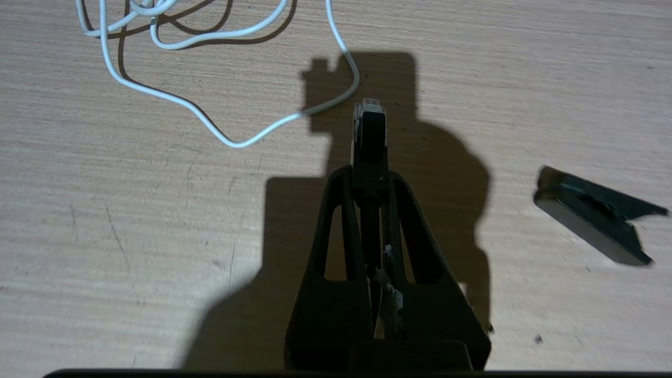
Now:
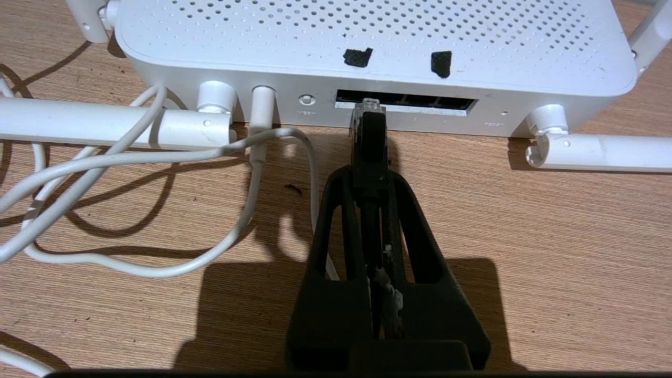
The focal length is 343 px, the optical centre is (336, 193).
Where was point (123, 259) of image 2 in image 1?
[212, 47]
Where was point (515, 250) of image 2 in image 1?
[470, 29]
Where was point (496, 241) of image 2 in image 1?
[457, 23]
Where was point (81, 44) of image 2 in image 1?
out of view
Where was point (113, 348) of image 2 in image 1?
[217, 95]
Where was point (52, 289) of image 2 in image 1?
[175, 66]
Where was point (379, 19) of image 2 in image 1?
out of view
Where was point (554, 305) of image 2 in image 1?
[494, 63]
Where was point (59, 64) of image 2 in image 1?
out of view
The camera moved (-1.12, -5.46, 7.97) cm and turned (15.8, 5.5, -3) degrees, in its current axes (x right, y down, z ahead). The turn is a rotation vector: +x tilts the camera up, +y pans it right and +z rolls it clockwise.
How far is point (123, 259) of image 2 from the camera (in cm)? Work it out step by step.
Match in image 1: (212, 47)
Lens distortion: small
Corrected for the turn = (212, 47) rotated by (-15.8, -5.5, 3) degrees = (190, 139)
Disparity in y = 139 − 259 = -120 px
Pixels from centre = 139 − 193 = -54 px
Depth = (focal length × move down − pixels from centre × move ahead) / disparity = (343 × (-5.46) − (-54) × 7.97) / (-120) = (-1872.78 − (-430.38)) / (-120) = -1442.4 / (-120) = 12.0 cm
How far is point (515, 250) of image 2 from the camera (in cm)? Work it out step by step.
Match in image 1: (470, 29)
Lens distortion: small
Corrected for the turn = (470, 29) rotated by (-15.8, -5.5, 3) degrees = (429, 143)
Disparity in y = 143 − 250 = -107 px
Pixels from centre = 143 − 193 = -50 px
Depth = (focal length × move down − pixels from centre × move ahead) / disparity = (343 × (-5.46) − (-50) × 7.97) / (-107) = (-1872.78 − (-398.5)) / (-107) = -1474.28 / (-107) = 13.8 cm
